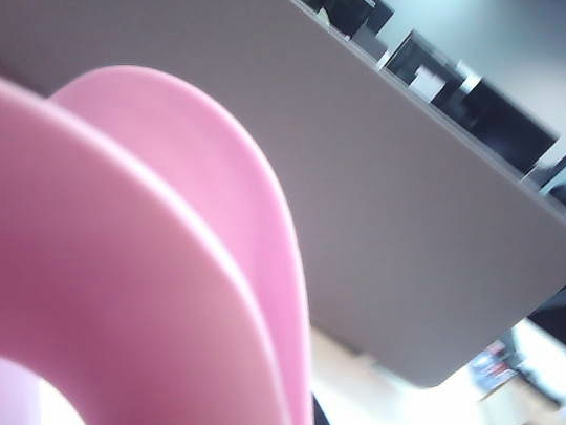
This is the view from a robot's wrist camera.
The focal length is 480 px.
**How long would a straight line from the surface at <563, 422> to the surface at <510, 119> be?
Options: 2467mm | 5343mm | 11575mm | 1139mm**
2467mm

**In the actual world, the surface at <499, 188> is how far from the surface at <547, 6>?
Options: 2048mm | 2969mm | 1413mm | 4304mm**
4304mm

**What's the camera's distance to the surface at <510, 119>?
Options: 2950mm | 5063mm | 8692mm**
2950mm

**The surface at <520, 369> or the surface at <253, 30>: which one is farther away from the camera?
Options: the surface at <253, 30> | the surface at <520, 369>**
the surface at <520, 369>

